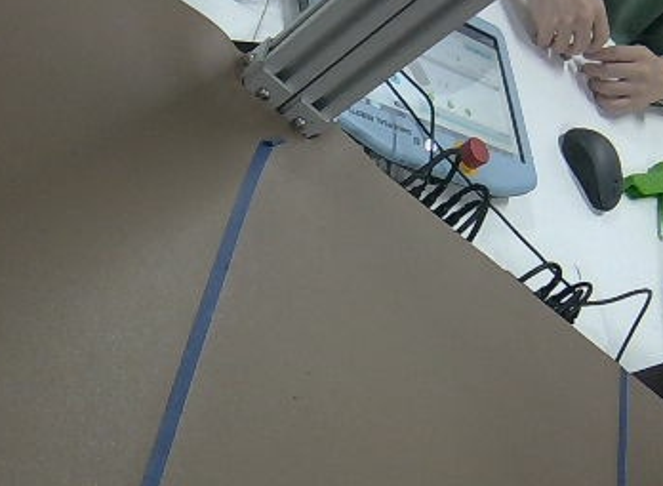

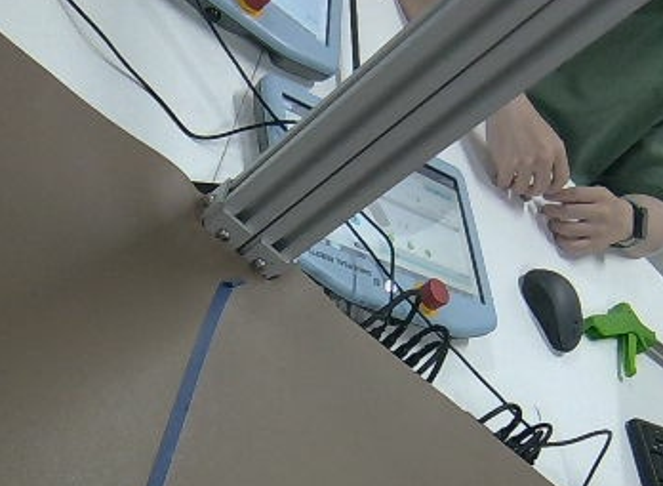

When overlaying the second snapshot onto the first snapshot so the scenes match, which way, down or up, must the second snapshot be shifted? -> up
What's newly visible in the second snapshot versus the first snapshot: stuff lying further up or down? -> up
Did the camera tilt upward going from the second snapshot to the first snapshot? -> no
